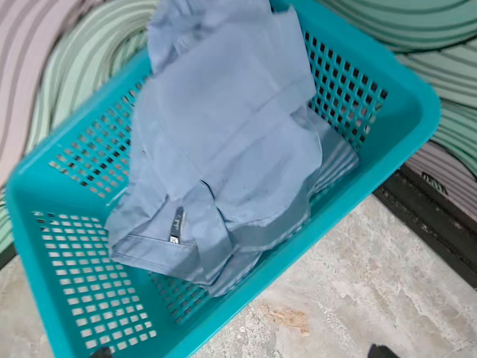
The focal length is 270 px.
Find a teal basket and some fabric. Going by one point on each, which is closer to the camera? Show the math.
Teal basket: at (140, 313), depth ≈ 29.0 cm
Fabric: at (233, 150), depth ≈ 25.0 cm
Compare the depths: 25.0 < 29.0
Closer to the camera: fabric
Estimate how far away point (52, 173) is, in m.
0.31
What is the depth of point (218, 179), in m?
0.27
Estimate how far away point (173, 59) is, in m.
0.28
